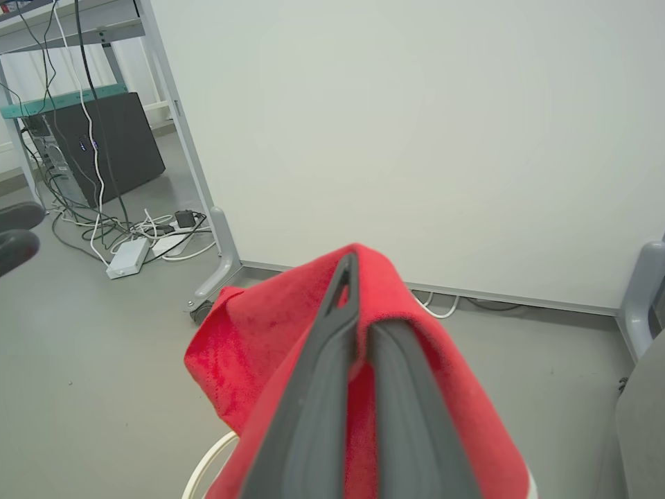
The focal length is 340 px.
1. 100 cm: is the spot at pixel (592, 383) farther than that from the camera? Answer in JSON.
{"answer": false}
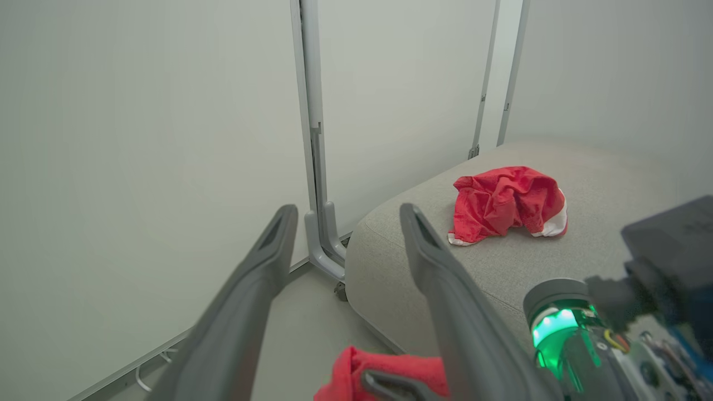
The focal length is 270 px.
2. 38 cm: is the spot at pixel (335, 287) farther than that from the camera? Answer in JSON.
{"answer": true}
